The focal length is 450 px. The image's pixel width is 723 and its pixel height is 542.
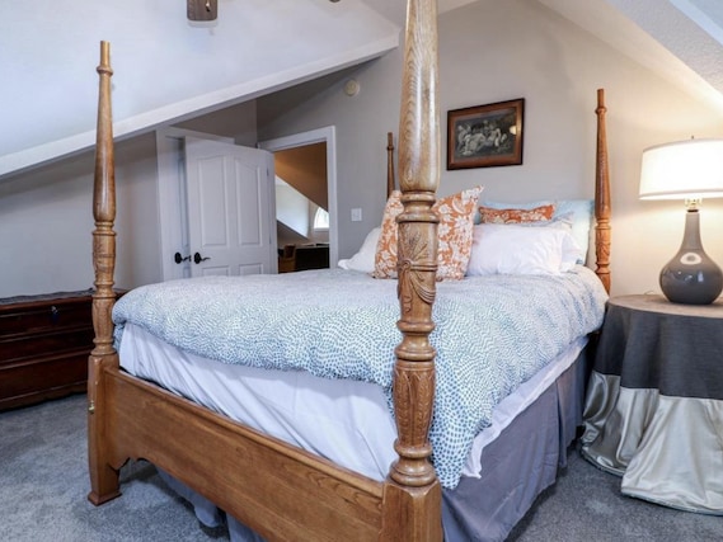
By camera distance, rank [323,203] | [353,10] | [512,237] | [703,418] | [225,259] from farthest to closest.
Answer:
[323,203] > [225,259] > [353,10] > [512,237] > [703,418]

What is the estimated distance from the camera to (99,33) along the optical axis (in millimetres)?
2077

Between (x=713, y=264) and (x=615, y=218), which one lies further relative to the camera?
(x=615, y=218)

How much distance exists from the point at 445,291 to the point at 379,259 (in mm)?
746

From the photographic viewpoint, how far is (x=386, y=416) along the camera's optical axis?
97cm

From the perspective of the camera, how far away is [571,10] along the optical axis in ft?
7.88

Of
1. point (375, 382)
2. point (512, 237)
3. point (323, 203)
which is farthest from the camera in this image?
point (323, 203)

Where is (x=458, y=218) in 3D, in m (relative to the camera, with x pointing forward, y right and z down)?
(2.14, 0.46, -0.25)

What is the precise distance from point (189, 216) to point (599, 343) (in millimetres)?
2943

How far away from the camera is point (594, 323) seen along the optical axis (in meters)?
2.02

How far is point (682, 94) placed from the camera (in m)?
2.29

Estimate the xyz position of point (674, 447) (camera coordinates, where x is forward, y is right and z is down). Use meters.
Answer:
(1.72, 1.20, 0.68)

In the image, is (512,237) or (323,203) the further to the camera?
(323,203)

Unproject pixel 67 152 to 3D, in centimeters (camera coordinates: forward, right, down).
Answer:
(230, -152, -61)

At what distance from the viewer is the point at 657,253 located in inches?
95.2

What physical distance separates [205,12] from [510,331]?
214 cm

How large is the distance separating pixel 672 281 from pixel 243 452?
1918 mm

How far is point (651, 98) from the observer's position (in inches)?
93.6

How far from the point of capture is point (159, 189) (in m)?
3.50

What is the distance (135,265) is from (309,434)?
2.97 metres

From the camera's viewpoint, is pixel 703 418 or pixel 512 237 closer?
pixel 703 418

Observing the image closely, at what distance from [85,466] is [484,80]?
3.12 m

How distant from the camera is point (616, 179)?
251cm
